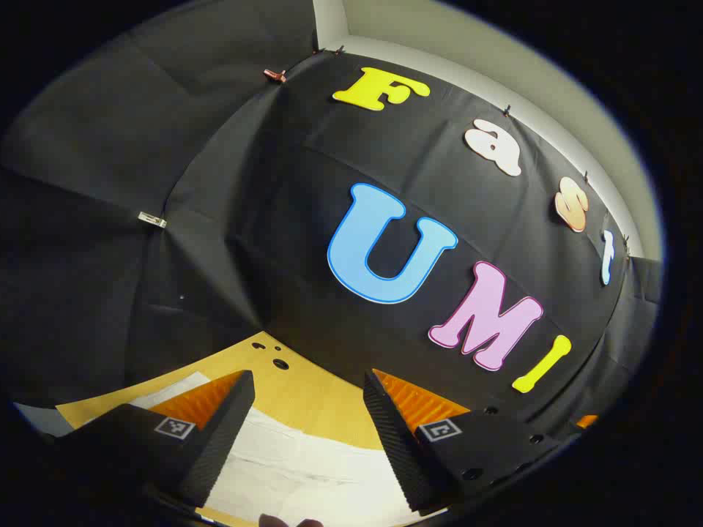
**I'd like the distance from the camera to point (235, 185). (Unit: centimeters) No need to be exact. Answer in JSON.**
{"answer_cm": 61}

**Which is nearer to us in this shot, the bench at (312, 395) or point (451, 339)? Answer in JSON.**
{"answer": "bench at (312, 395)"}

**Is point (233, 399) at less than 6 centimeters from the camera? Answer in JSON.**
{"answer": false}

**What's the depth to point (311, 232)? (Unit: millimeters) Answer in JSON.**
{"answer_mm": 626}

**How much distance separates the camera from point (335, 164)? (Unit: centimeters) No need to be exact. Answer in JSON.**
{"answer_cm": 58}

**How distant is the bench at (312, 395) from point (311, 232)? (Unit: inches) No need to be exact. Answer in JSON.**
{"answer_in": 20}

